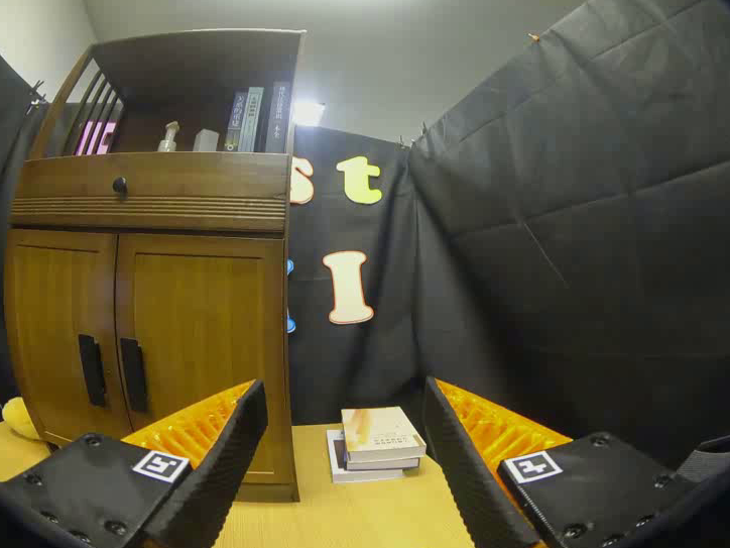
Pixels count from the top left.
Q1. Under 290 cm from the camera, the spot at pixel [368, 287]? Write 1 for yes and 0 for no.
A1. 1

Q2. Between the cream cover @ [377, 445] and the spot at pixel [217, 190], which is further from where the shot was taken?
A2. the cream cover @ [377, 445]

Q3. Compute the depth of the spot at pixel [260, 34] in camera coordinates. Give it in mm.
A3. 538 mm

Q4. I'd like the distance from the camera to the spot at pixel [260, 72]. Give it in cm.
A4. 67.7 cm

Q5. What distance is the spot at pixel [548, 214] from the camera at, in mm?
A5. 662 mm

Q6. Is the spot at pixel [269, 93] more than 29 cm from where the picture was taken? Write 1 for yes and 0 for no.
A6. 1

